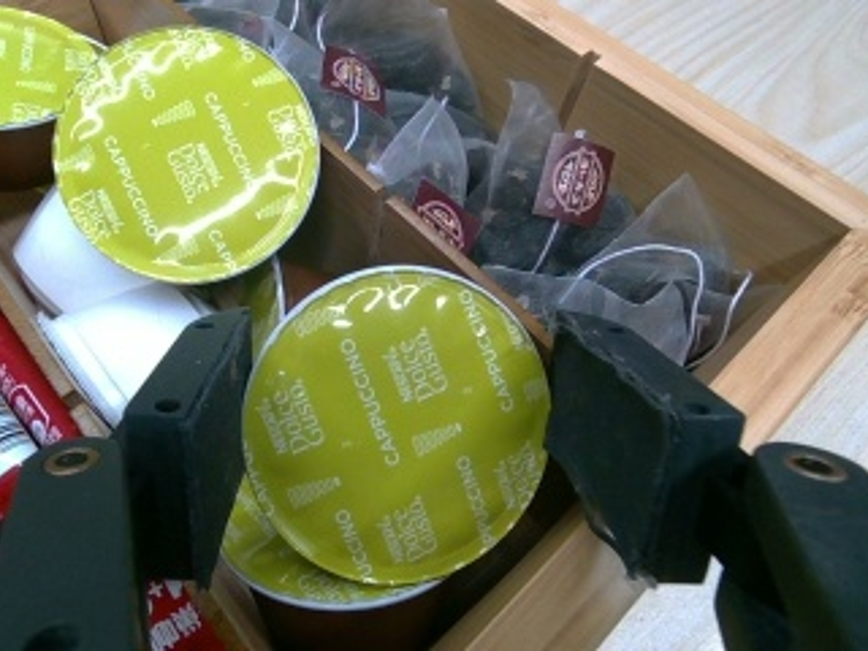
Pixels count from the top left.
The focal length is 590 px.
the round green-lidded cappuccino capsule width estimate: 4.7 centimeters
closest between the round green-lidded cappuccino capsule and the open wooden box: The round green-lidded cappuccino capsule
